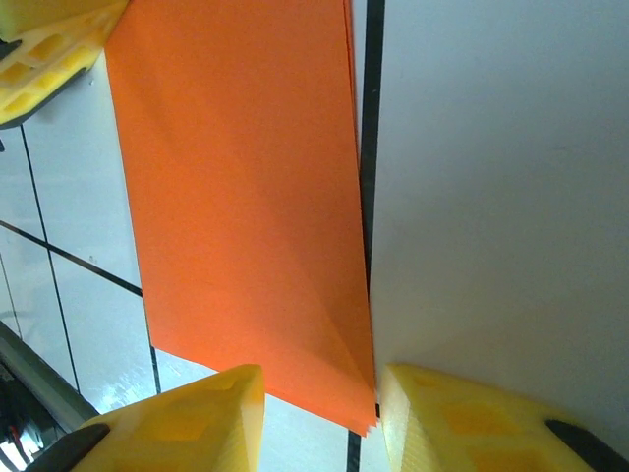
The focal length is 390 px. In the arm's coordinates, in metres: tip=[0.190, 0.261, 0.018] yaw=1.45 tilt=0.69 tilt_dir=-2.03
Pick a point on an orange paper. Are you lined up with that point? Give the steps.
Orange paper: pixel (232, 92)
Going straight down, the gripper lands at: (343, 367)
Gap right in the picture ≈ -0.033 m
Gap up in the picture ≈ 0.069 m
Picture right, in the arm's axes = (cos(yaw), sin(yaw)) = (cos(1.45), sin(1.45)) = (0.121, 0.993)
Picture up, in the arm's axes = (-sin(yaw), cos(yaw)) = (-0.993, 0.121)
Move = gap right * picture right + gap up * picture up = -0.033 * (0.121, 0.993) + 0.069 * (-0.993, 0.121) = (-0.073, -0.024) m
Goal = tip + move = (0.190, 0.261) + (-0.073, -0.024) = (0.117, 0.237) m
Distance to move = sqrt((-0.073)^2 + (-0.024)^2) = 0.077 m
Lined up (within 0.02 m)? 0.077 >= 0.02, so no
